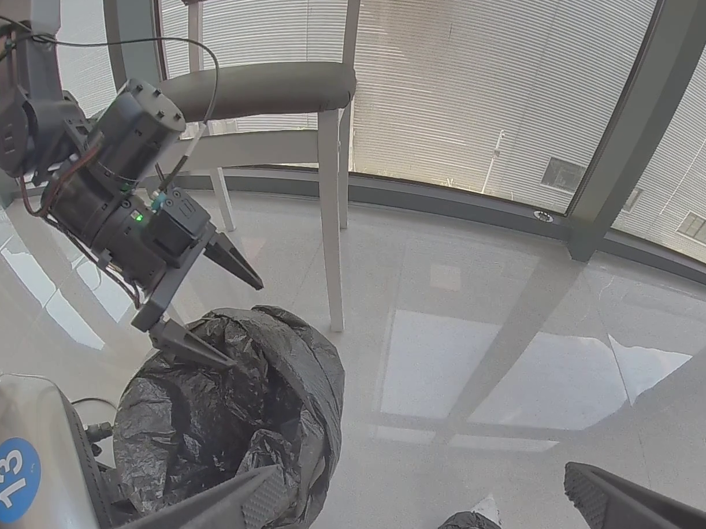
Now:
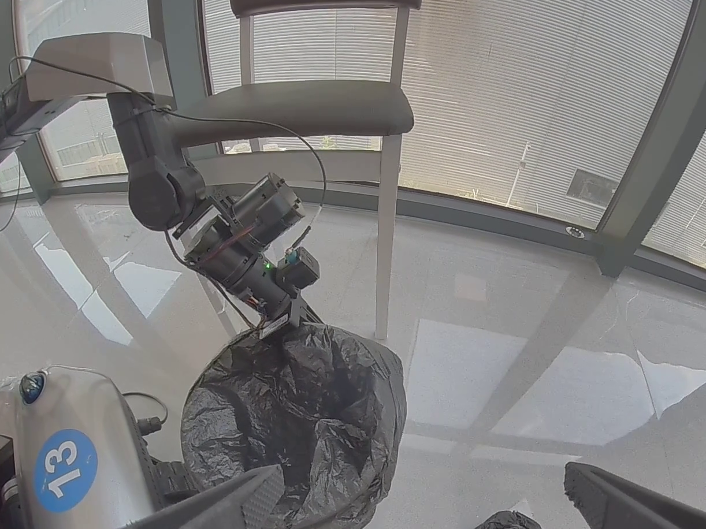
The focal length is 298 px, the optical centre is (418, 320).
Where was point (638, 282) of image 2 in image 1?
[609, 266]
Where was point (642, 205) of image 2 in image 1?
[613, 188]
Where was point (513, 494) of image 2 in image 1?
[480, 491]
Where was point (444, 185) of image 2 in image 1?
[411, 172]
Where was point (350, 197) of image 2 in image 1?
[314, 186]
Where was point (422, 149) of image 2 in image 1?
[393, 137]
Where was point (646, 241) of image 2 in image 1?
[617, 225]
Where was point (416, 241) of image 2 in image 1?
[388, 230]
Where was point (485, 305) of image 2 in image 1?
[452, 293]
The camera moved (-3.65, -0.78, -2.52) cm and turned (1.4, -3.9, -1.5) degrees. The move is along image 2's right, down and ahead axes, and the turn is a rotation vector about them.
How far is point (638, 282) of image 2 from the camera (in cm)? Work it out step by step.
Same point in image 1: (609, 266)
Lens distortion: too large to triangulate
Depth ~ 89.8 cm
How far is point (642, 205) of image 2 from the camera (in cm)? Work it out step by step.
Same point in image 1: (613, 188)
Lens distortion: too large to triangulate
Depth ~ 71.0 cm
